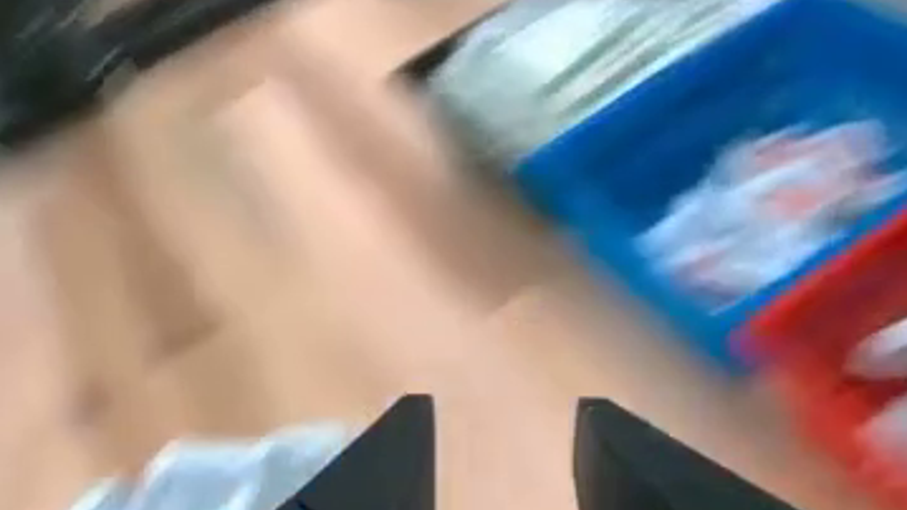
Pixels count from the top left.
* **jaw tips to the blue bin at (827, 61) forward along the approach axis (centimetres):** 27
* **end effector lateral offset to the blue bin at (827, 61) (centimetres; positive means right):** 16
